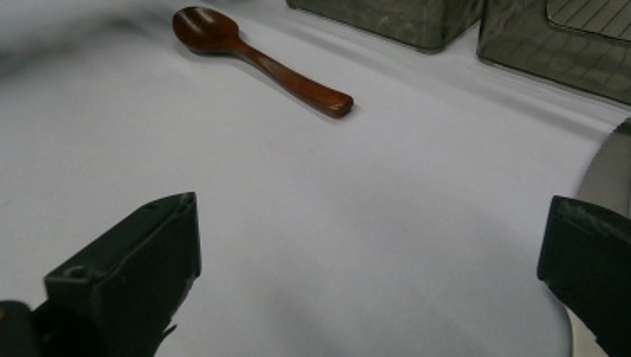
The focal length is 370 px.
Depth of pixel (290,238) from the viewer, in cm? Answer in JSON.
Answer: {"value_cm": 15.5}
From this vantage point, how far off is pixel (95,143), in cm? Answer in JSON.
Answer: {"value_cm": 22.5}
please estimate depth for pixel (204,127)
Answer in cm. Answer in JSON.
Answer: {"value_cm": 21.6}
